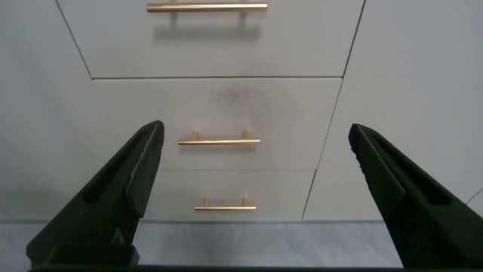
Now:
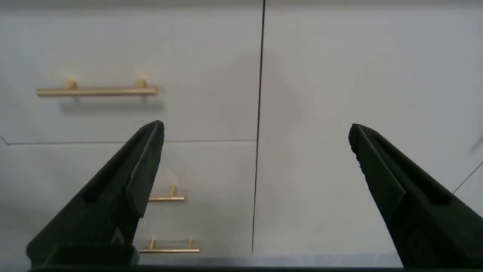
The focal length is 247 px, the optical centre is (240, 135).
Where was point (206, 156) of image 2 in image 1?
[288, 93]
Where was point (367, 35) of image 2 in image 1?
out of view
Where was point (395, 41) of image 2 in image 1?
out of view
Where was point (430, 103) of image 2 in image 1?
out of view
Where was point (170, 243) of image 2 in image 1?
[223, 201]
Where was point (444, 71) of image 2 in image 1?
out of view
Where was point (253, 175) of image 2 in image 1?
[326, 118]
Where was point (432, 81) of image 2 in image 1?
out of view
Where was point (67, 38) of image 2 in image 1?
out of view
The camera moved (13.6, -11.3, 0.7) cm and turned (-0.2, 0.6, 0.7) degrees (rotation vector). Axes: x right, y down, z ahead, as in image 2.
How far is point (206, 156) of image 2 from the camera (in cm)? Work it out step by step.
Same point in image 1: (288, 93)
Lens distortion: small
With the camera's turn undone = (288, 93) rotated by (0.2, -0.6, -0.7) degrees = (285, 92)
Disparity in x = 285 − 206 = 79 px
Pixels from centre = 285 − 240 = 45 px
Depth = (focal length × move right − pixels from centre × move ahead) / disparity = (247 × 13.6 − 45 × 0.7) / 79 = (3359.2 − 31.5) / 79 = 3327.7 / 79 = 42.1 cm
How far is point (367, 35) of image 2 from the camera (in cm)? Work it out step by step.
Same point in image 1: out of view, so can't triangulate
Estimated depth ≈ 27.7 cm
